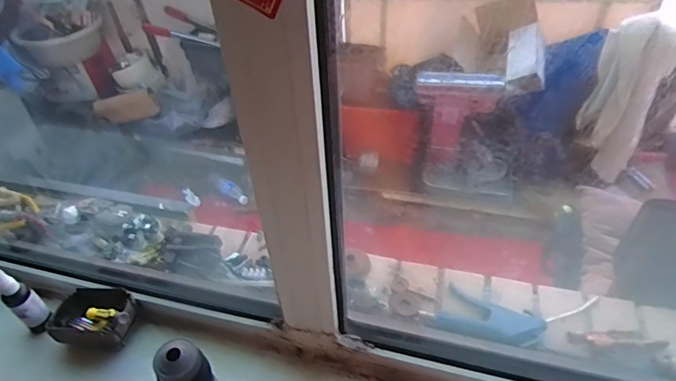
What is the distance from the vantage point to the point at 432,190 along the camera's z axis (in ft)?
5.57

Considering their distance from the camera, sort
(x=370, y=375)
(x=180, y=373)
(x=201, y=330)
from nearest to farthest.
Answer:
(x=180, y=373)
(x=370, y=375)
(x=201, y=330)

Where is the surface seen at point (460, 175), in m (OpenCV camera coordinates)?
(0.438, -0.052, 1.662)

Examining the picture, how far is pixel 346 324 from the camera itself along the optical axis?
62.4cm

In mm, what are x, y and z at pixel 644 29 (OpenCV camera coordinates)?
(818, -430, 1277)

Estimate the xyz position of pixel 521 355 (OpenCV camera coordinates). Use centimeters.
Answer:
(24.4, 22.0, 61.6)

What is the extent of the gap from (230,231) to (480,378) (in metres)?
0.46

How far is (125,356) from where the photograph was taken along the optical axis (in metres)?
0.66

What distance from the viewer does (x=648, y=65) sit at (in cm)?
129.9

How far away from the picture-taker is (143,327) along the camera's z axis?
0.69 m

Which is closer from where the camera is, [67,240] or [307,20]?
[307,20]

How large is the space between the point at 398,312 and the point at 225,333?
264 mm

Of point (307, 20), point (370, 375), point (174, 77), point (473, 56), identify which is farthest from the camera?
point (174, 77)

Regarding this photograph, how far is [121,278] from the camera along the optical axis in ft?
2.37

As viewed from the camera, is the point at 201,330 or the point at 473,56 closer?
the point at 201,330

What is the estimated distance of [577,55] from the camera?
148.3cm

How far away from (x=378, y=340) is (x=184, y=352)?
255 mm

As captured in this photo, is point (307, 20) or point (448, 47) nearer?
point (307, 20)

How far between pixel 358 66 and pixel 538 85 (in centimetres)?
59.1

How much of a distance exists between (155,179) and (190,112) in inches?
11.95

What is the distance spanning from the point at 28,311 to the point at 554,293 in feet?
2.60

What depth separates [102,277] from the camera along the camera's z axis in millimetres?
726

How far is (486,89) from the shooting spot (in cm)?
156.0
